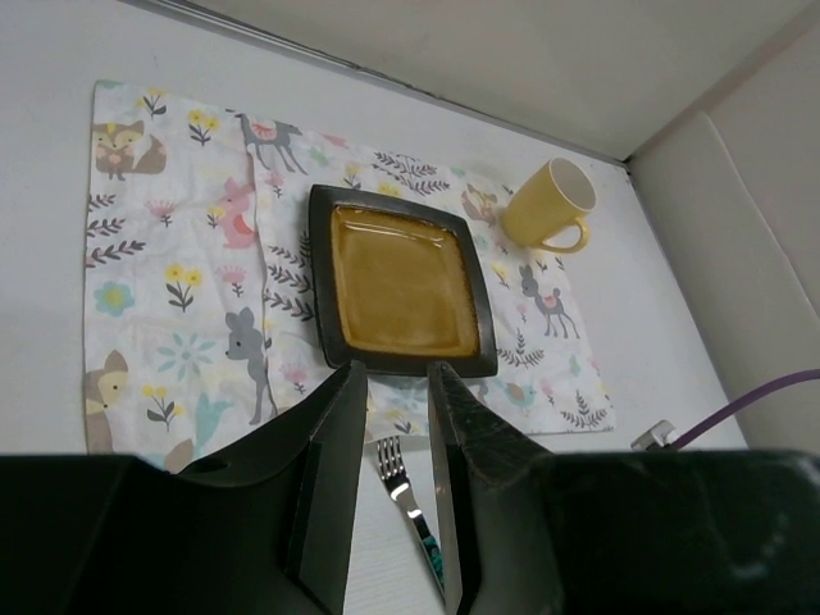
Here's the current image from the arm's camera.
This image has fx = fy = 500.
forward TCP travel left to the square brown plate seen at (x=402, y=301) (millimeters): 246
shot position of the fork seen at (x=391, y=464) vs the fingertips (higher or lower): lower
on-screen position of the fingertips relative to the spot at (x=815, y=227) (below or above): below
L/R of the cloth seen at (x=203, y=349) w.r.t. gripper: left
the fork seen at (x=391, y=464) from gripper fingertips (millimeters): 300
